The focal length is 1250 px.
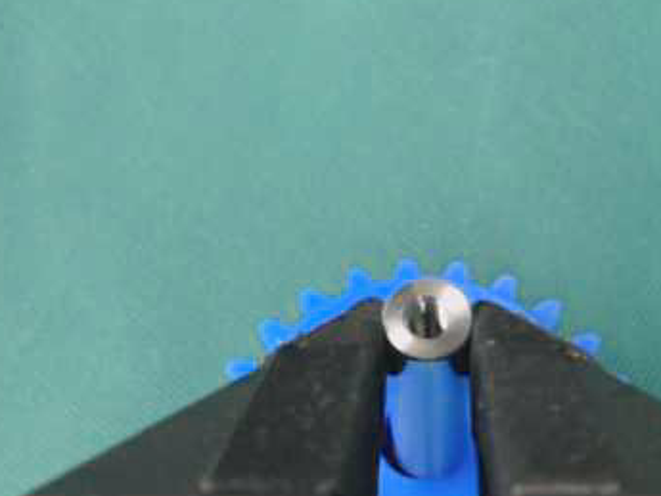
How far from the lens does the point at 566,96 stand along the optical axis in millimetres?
281

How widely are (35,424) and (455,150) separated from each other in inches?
4.19

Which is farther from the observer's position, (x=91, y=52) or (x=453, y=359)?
(x=91, y=52)

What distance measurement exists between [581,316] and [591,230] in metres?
0.020

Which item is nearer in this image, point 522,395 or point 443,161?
point 522,395

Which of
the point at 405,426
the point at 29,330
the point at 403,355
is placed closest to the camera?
the point at 403,355

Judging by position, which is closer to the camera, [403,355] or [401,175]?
[403,355]

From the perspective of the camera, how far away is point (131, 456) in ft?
0.335

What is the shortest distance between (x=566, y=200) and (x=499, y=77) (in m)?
0.035

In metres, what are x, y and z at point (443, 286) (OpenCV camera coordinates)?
(0.013, 0.004, 0.144)

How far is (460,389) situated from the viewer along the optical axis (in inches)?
6.17

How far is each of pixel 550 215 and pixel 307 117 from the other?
0.194 ft

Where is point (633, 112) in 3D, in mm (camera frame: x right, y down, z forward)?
(68, -31, 278)

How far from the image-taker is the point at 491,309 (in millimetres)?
145

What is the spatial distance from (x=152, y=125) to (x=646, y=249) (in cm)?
11.3

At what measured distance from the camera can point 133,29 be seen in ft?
0.975

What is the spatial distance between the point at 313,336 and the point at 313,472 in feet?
0.123

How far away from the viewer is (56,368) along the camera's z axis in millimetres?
260

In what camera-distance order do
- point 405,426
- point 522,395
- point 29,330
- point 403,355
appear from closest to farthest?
point 522,395 → point 403,355 → point 405,426 → point 29,330

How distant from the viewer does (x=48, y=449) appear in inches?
9.91

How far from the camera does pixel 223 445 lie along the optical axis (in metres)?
0.104

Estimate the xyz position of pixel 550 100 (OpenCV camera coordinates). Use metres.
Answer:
(0.050, -0.033, 0.281)

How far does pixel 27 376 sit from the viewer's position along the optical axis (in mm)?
259
